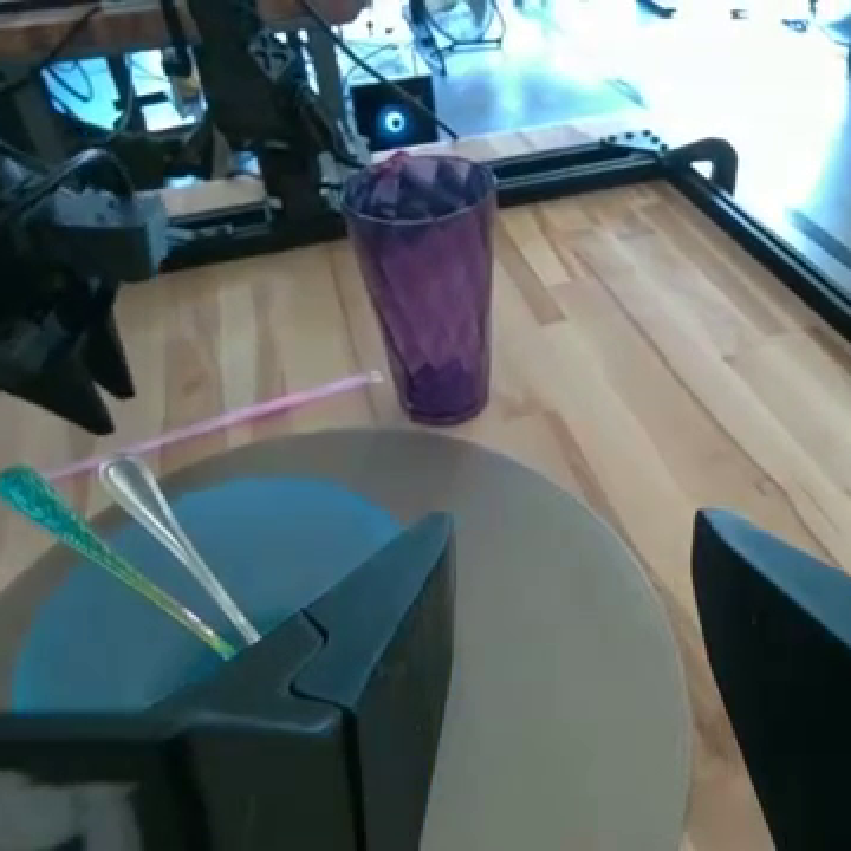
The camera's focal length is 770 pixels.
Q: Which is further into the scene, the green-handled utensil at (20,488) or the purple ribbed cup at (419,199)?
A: purple ribbed cup
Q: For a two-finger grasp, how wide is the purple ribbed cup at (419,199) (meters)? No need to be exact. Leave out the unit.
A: 0.07
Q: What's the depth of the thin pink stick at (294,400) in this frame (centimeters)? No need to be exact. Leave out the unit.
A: 55
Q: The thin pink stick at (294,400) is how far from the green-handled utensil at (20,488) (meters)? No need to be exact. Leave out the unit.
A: 0.21
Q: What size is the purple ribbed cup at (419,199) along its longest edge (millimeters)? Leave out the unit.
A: 168
